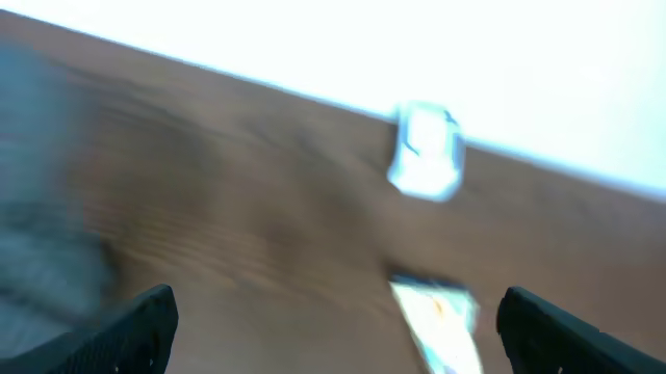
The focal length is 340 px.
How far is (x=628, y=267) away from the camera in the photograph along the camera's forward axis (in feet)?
1.849

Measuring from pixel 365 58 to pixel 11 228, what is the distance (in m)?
0.494

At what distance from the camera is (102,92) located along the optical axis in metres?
0.497

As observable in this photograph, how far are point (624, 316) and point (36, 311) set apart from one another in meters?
0.765

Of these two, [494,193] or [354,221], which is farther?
[494,193]

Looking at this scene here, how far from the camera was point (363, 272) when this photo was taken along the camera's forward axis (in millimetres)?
451

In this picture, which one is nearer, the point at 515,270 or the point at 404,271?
the point at 404,271

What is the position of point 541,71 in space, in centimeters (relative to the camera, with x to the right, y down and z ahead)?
(30.4, -17.2, 49.4)

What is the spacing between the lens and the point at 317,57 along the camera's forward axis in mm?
525

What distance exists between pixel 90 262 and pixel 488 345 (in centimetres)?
49.8

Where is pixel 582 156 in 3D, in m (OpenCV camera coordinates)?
(0.464, -0.059, 0.629)

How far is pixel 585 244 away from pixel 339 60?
20.15 inches

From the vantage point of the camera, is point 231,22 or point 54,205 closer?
point 54,205

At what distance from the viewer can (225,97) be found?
546 millimetres

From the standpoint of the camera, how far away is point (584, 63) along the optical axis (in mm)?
477

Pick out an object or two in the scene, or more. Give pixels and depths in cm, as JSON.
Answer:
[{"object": "barcode scanner", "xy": [427, 151], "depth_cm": 49.9}, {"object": "snack packet", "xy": [437, 311], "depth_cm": 42.4}]

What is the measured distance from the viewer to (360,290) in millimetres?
437

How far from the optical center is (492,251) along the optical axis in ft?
1.691
